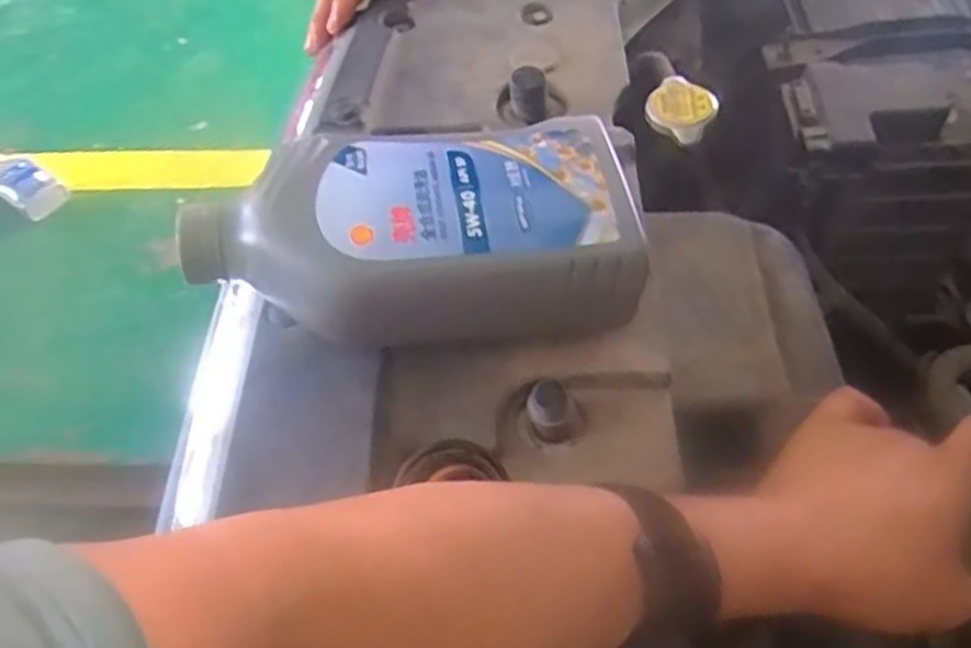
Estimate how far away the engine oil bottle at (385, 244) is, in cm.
41.3
